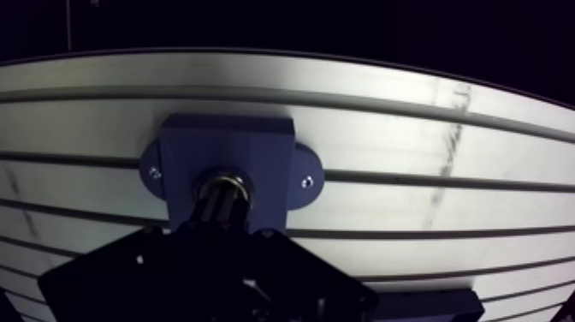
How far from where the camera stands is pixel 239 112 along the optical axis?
0.191 meters

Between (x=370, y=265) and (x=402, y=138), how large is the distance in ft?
0.372

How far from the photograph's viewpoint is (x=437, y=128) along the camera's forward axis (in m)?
0.197

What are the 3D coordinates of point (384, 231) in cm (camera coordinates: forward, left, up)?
(24.4, -7.8, -4.8)

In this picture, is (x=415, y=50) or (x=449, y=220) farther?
(x=449, y=220)

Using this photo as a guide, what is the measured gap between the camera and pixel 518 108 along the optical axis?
0.621ft

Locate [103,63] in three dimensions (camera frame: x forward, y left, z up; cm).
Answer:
(17.2, 11.1, 6.5)

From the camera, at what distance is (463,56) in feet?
0.589

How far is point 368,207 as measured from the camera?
0.742ft

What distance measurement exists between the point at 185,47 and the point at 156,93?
35mm

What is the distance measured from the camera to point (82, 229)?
0.234 meters

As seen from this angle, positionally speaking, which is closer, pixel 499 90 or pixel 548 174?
pixel 499 90

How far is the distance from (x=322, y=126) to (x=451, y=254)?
0.558ft

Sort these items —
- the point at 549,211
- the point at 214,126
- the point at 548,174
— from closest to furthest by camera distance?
the point at 214,126 < the point at 548,174 < the point at 549,211

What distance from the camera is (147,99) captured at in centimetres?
18.6

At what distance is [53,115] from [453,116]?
27.6cm

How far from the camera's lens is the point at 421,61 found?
18.2 cm

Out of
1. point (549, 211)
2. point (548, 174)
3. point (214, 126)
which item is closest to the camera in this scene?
point (214, 126)

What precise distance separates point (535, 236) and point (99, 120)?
0.392 meters

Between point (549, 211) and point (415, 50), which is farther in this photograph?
point (549, 211)

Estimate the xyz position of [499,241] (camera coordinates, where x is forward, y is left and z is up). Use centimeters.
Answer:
(25.2, -20.0, -6.7)

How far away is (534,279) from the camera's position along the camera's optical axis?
0.289 metres

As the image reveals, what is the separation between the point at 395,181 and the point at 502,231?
13.7cm
